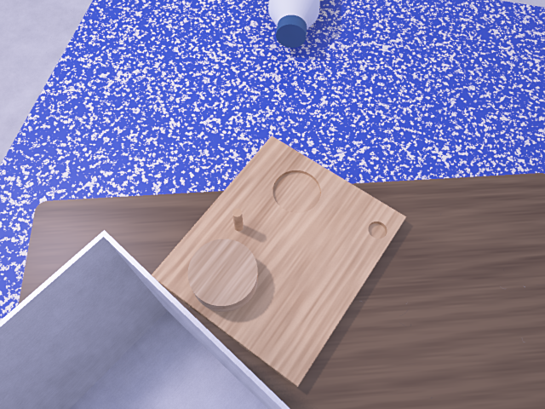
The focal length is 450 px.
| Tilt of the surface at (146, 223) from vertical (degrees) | 90 deg |
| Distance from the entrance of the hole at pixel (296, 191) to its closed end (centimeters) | 0.4 cm |
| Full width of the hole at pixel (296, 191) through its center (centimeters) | 4.1 cm |
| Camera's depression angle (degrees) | 64 deg |
